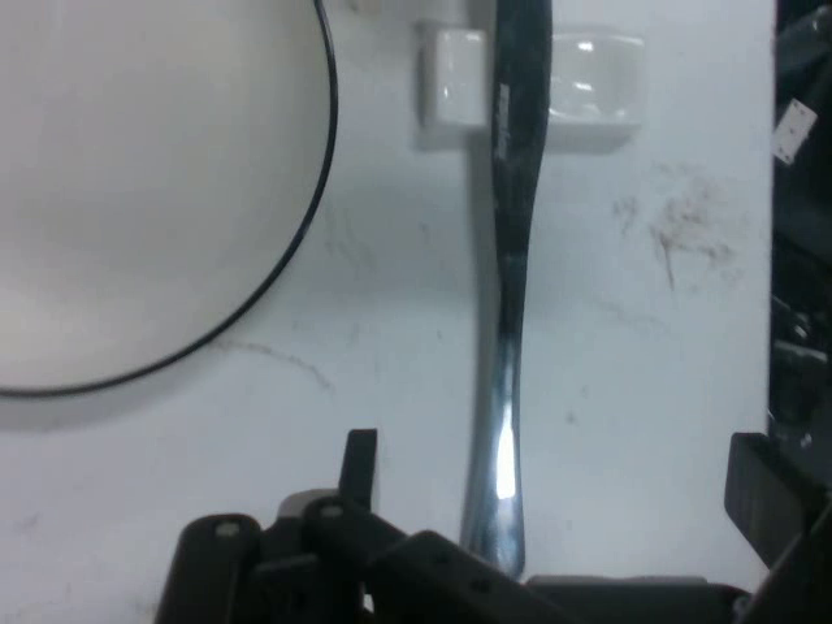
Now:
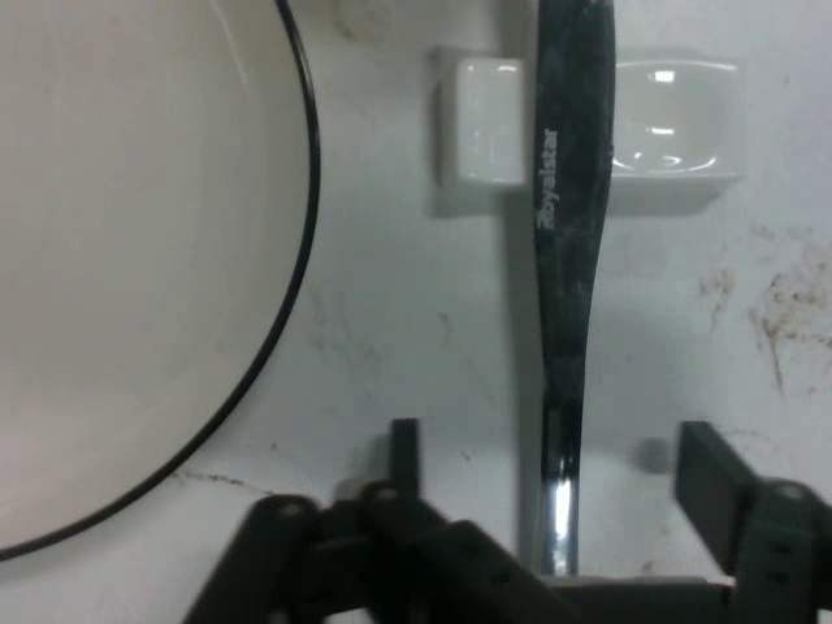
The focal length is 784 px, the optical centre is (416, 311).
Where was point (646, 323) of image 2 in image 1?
[574, 234]
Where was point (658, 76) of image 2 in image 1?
[582, 45]
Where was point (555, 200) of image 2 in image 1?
[507, 138]
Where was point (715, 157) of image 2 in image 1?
[624, 109]
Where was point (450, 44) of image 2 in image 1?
[431, 18]
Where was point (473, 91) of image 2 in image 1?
[449, 54]
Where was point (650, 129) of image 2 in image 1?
[575, 85]
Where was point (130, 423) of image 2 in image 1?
[189, 300]
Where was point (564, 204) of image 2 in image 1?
[514, 141]
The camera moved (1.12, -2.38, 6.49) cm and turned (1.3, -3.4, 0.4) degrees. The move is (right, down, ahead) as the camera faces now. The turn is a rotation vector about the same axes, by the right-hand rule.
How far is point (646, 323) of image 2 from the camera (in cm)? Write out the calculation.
In image 1: (574, 234)
Lens distortion: small
Corrected for the turn = (574, 234) rotated by (-1.3, 3.4, -0.4) degrees = (622, 250)
Parallax in y = 250 - 323 = -73 px
Pixels from centre = 250 - 311 = -61 px
Depth = (focal length * move down - pixels from centre * move ahead) / parallax = (784 * (-2.38) - (-61) * 6.49) / (-73) = (-1865.92 - (-395.89)) / (-73) = -1470.03 / (-73) = 20.1 cm
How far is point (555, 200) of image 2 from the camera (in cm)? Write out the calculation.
In image 1: (507, 138)
Lens distortion: small
Corrected for the turn = (507, 138) rotated by (-1.3, 3.4, -0.4) degrees = (553, 154)
Parallax in y = 154 - 200 = -46 px
Pixels from centre = 154 - 311 = -157 px
Depth = (focal length * move down - pixels from centre * move ahead) / parallax = (784 * (-2.38) - (-157) * 6.49) / (-46) = (-1865.92 - (-1018.93)) / (-46) = -846.99 / (-46) = 18.4 cm
